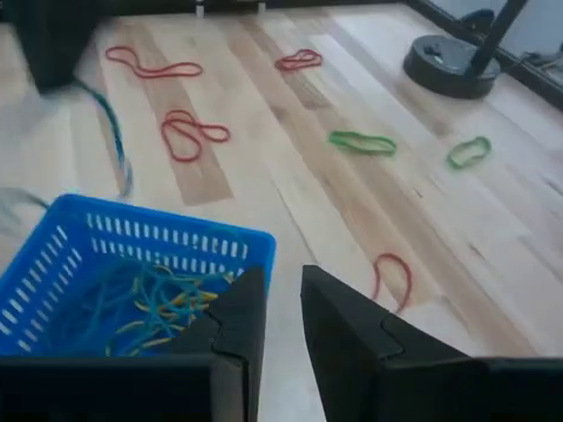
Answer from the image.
The lateral shift required before the jaws line up with the blue bin at (x=94, y=230) is 0.123 m left.
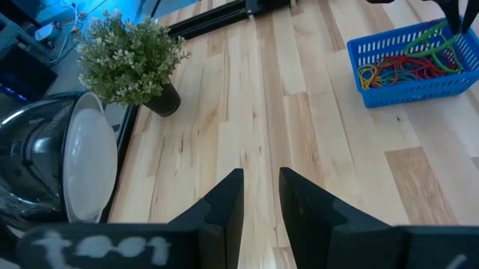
The lateral shift required before the jaws line up with the blue bin at (x=373, y=47) is 0.206 m right.
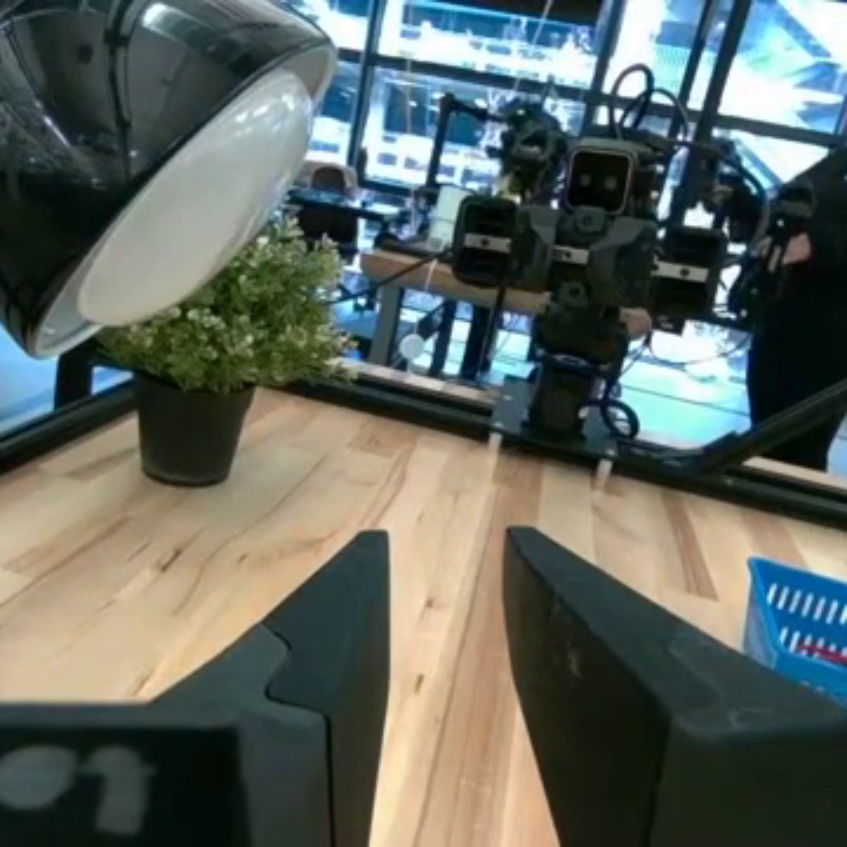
The lateral shift required before the jaws line up with the blue bin at (x=815, y=610) is 0.252 m right.
